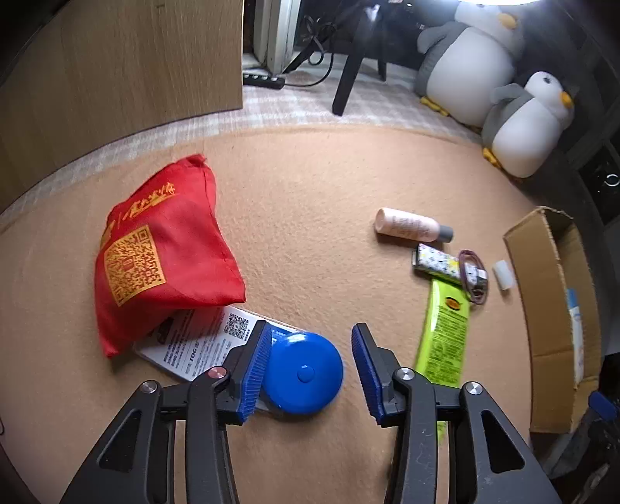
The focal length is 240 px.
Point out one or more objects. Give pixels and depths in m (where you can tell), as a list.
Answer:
- green tube (446, 333): 0.152 m
- hair tie (463, 259)
- red bag (155, 252): 0.106 m
- small white cylinder (503, 274): 0.186 m
- blue round case (306, 374): 0.125 m
- pink bottle (411, 225): 0.174 m

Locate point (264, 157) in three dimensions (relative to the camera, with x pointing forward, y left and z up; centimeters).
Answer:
(19.8, 4.3, 9.7)

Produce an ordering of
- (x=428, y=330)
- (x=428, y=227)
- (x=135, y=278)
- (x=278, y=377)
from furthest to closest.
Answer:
(x=428, y=227) > (x=428, y=330) > (x=278, y=377) > (x=135, y=278)

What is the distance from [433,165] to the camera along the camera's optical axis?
0.773 ft

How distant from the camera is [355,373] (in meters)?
0.145

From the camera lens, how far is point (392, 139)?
239 millimetres

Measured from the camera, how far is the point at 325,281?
0.542ft

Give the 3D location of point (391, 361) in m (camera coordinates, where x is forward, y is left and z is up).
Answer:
(0.087, -0.032, -0.039)

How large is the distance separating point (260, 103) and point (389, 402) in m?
0.307

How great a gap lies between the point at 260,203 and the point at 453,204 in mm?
197

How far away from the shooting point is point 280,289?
0.158 meters

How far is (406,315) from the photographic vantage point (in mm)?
165

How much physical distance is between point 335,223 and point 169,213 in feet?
0.393

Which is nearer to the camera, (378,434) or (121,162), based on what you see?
(378,434)

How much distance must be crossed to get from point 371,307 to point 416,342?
4.5 cm

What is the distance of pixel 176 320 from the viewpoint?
0.436ft

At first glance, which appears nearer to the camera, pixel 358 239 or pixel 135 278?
pixel 135 278

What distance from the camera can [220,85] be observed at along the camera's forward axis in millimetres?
192
